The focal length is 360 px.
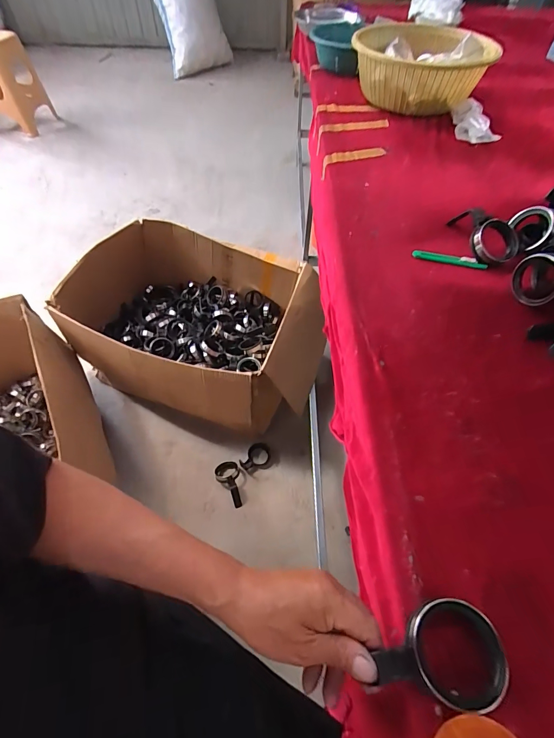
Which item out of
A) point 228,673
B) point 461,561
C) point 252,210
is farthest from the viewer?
point 252,210

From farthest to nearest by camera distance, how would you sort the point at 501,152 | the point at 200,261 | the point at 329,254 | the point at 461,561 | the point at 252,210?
1. the point at 252,210
2. the point at 200,261
3. the point at 501,152
4. the point at 329,254
5. the point at 461,561

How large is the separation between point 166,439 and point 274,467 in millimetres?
348

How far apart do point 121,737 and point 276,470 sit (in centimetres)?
78.3

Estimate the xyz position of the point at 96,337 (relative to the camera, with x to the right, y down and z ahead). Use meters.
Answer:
(-0.464, -0.081, 0.923)

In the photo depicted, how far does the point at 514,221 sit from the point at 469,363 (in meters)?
0.302

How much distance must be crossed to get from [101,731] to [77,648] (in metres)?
0.070

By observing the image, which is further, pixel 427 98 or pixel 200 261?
pixel 200 261

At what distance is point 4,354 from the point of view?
1046 mm

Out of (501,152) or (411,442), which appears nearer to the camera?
(411,442)

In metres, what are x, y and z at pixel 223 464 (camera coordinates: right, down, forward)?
(-0.160, 0.287, 1.080)

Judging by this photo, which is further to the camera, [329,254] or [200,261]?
[200,261]

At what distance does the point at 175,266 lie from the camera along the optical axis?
4.269 ft

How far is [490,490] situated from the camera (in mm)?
386

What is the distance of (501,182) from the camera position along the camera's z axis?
0.753 meters

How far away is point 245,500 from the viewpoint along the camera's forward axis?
1.045 metres

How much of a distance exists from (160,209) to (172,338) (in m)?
1.036

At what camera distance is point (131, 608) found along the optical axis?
1.287 ft

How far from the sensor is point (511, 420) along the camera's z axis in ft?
1.415

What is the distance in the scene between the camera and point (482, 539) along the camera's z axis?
1.176ft

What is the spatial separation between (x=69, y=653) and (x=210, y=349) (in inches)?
30.02

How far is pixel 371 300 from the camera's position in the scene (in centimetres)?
54.2

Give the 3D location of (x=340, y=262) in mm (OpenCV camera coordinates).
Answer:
(113, -189, 637)
